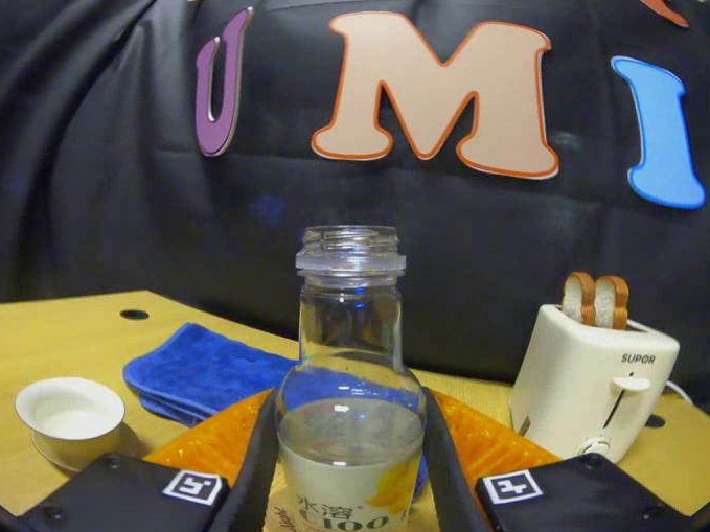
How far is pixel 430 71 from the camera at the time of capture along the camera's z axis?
384 millimetres

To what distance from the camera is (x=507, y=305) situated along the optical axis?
1.401 feet

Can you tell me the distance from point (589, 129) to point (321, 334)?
20.14 inches

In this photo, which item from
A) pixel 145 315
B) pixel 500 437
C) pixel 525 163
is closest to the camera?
pixel 500 437

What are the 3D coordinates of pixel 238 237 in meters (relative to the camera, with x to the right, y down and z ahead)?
(-0.210, -0.059, 0.547)

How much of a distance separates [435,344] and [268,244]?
1.099ft

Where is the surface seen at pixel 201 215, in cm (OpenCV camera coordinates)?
(-30.4, -11.3, 56.6)

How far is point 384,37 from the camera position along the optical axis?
382 millimetres

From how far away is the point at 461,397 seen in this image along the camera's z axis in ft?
1.348

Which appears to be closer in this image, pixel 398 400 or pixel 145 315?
pixel 398 400

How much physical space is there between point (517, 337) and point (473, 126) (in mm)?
363

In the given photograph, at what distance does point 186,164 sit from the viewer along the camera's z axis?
0.535 meters

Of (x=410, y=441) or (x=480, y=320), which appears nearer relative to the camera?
(x=410, y=441)

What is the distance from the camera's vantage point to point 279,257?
0.528 metres

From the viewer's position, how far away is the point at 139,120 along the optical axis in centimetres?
47.7

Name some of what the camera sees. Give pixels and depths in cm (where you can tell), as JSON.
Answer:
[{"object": "folded blue cloth", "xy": [198, 370], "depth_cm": 33.5}, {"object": "white toaster", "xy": [594, 383], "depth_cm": 19.7}, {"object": "clear water bottle", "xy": [350, 454]}, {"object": "open white teacup", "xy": [70, 411]}]

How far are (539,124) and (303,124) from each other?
37.2cm

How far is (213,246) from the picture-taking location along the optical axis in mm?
569
